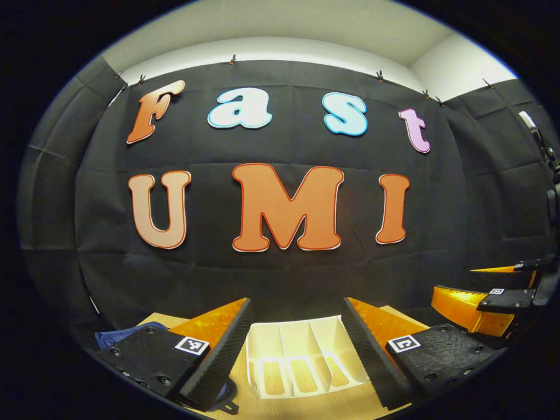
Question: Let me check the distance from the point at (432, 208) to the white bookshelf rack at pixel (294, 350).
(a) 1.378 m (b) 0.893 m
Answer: b

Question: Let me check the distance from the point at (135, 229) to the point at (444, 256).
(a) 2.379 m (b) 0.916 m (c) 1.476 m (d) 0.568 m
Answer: c

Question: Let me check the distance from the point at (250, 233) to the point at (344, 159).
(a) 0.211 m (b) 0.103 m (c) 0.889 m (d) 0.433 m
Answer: d

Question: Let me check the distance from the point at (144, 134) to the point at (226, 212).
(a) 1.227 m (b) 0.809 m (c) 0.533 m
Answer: c

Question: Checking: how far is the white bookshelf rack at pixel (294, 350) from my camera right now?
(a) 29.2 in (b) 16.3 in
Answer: b

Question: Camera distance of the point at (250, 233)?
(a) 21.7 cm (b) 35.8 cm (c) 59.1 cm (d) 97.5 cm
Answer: c

